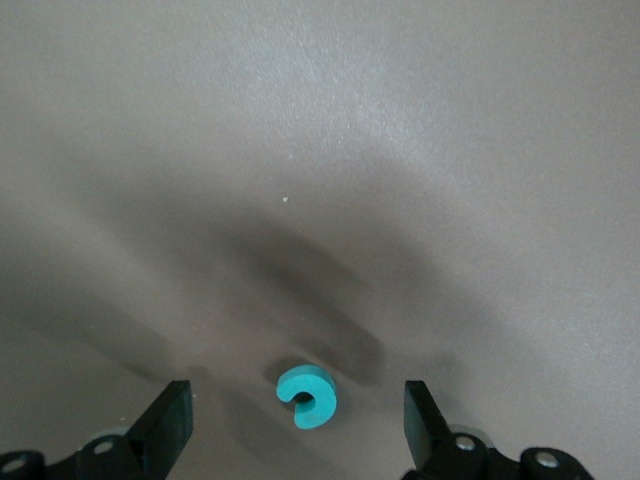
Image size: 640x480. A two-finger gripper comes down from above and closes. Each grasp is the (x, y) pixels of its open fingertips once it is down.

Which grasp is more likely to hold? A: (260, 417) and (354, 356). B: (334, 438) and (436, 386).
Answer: A

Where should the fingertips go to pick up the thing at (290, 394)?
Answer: [[252, 388], [363, 395]]

